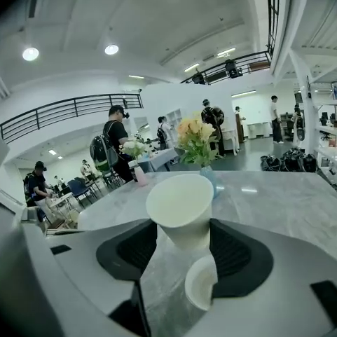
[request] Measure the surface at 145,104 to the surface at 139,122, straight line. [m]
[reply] 0.9 m
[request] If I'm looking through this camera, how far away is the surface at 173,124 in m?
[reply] 3.9 m
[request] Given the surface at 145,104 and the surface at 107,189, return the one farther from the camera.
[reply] the surface at 145,104
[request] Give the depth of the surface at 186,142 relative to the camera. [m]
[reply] 0.3 m
